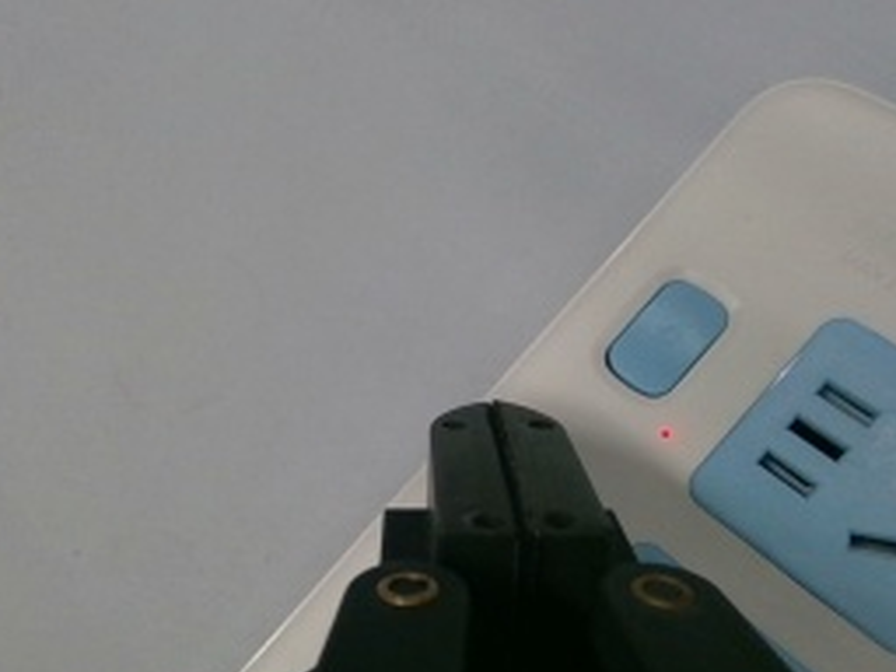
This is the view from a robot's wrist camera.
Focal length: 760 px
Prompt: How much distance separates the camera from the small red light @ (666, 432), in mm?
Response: The distance between the lens and the small red light @ (666, 432) is 107 mm.

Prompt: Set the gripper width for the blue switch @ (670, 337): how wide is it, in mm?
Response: The physical width of the blue switch @ (670, 337) comes out to 11 mm.

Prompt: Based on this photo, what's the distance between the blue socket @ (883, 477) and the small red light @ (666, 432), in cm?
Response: The actual distance between the blue socket @ (883, 477) and the small red light @ (666, 432) is close to 2.7 cm.

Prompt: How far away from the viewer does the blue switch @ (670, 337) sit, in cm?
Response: The blue switch @ (670, 337) is at a depth of 11.1 cm.

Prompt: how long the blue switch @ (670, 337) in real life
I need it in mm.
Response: The actual length of the blue switch @ (670, 337) is close to 18 mm.

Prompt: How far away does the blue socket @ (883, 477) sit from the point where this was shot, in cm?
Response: Looking through the camera, the blue socket @ (883, 477) is about 9.7 cm away.

